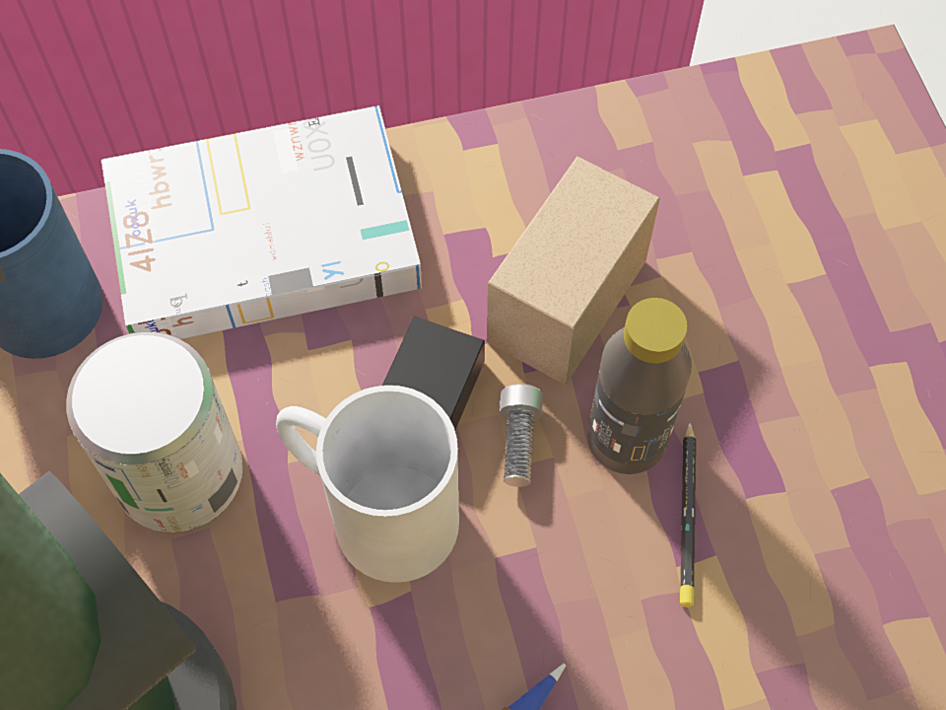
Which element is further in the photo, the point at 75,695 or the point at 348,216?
the point at 348,216

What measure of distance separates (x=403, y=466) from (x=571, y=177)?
194 mm

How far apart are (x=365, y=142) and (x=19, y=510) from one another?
1.696 ft

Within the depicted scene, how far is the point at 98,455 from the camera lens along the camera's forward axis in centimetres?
67.3

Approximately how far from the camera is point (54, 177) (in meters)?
1.32

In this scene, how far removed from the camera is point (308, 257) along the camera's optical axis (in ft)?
2.68

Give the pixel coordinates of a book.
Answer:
(259, 225)

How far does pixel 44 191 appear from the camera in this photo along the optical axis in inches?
30.15

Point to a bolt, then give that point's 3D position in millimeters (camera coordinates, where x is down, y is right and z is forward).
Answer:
[519,430], at (43, 27, 774)

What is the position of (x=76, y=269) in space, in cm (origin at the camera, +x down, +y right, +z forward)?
(-4.9, -22.8, 78.0)

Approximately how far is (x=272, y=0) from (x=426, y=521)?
65.4 centimetres

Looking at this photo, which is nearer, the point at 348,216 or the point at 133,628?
the point at 133,628

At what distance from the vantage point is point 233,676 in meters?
0.73

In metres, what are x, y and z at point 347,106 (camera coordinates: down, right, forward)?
(-0.245, -0.124, 1.338)

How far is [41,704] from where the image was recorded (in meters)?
0.48

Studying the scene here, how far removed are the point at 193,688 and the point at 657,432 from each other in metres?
0.28

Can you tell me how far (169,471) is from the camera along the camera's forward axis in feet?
2.26

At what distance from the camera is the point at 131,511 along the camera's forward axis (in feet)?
2.45

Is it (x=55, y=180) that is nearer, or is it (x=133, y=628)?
(x=133, y=628)
